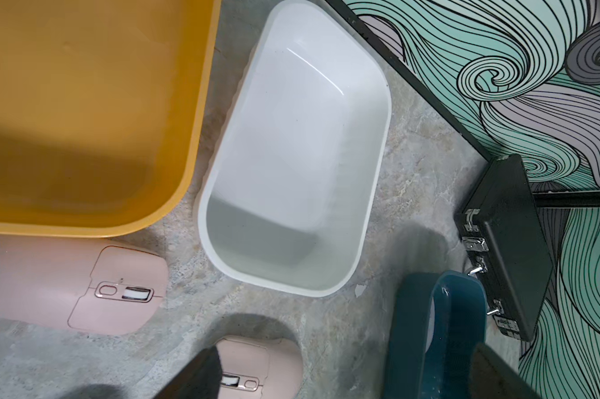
For alignment with the yellow bin near (72, 5), is a rightward move of the end effector required? Yes or no? no
For alignment with the white bin near (283, 201), is a rightward move of the end effector required? Yes or no? no
How far is the yellow bin near (72, 5) beyond where the jaws currently end, along the gripper axis (inches)? 7
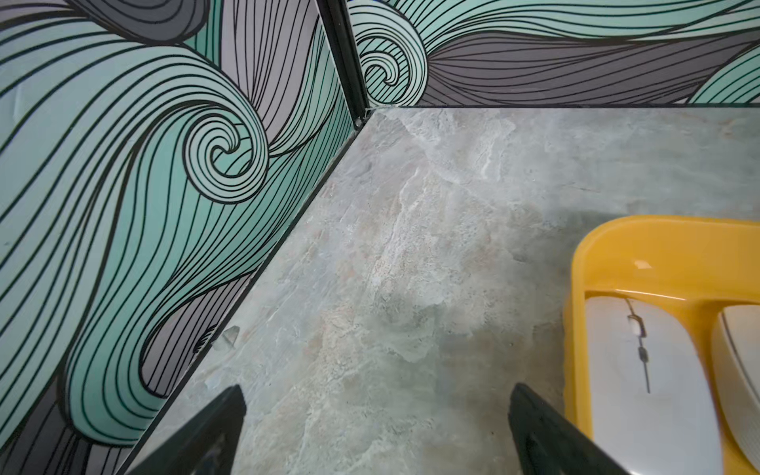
For alignment with the yellow plastic tub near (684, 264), is a rightward move of the end effector required? Yes or no? yes
For alignment with the off-white mice near (653, 409), is a rightward move of the end effector required? Yes or no? yes
How far is the yellow plastic tub beyond where the jaws currently end, along the gripper axis (inches)? 3
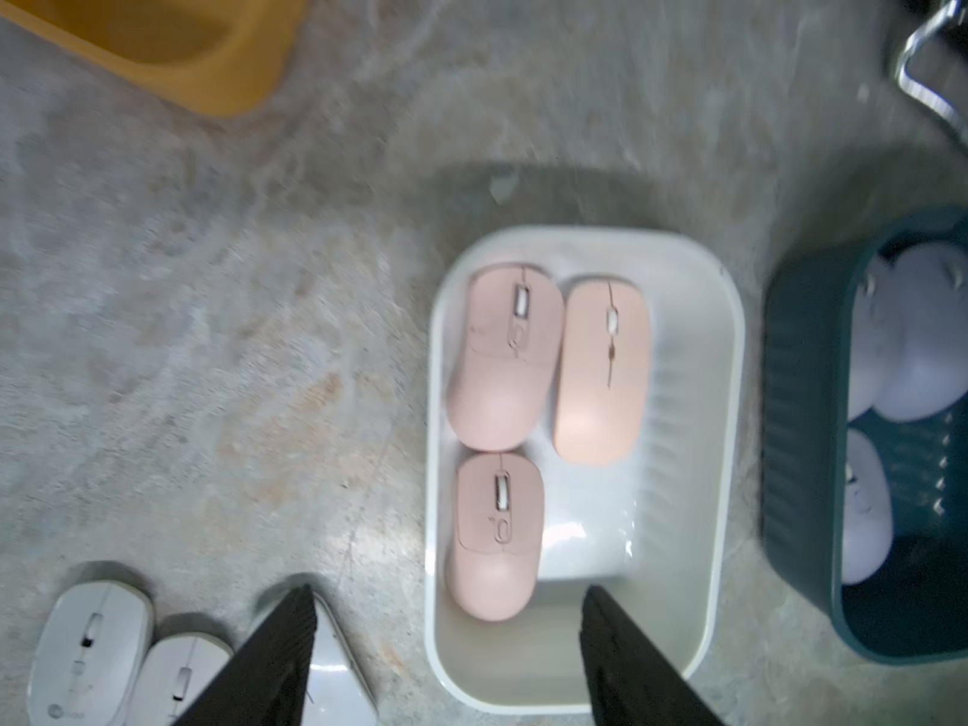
For alignment with the yellow plastic tub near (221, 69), is a rightward move of the end effector required? Yes or no? no
For alignment with the off-white mouse near (96, 633), is a rightward move of the end effector required? Yes or no? no
How far is the yellow plastic tub beyond where the jaws currently end, along the gripper axis (inches)? 6
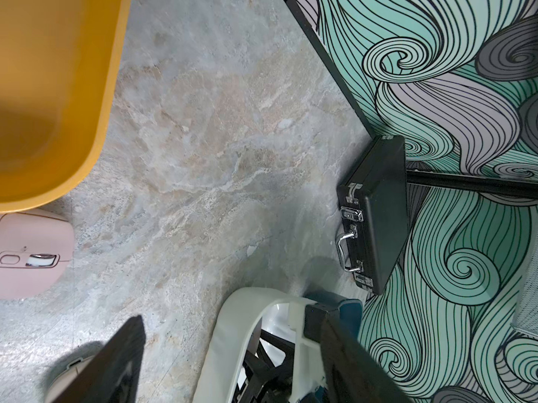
For alignment with the yellow tub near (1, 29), is a rightward move of the end effector required? Yes or no? no
How far is the yellow tub beyond where the jaws currently end, along the gripper axis (inches)? 5
